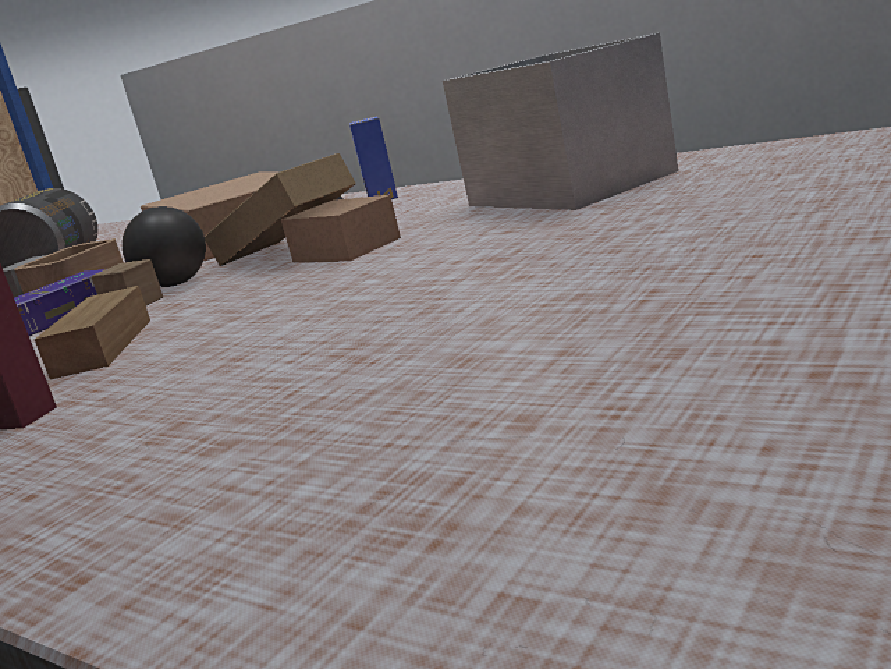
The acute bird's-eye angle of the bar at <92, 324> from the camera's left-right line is 86 deg.
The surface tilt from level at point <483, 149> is 90 deg.
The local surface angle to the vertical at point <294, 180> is 21 deg.
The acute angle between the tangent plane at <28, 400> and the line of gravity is 0 deg.
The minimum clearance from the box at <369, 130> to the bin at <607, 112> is 0.13 m.
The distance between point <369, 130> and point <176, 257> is 0.24 m.
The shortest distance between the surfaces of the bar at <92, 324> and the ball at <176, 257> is 0.07 m.
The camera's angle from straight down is 72 deg.
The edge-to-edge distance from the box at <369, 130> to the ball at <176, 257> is 0.19 m.
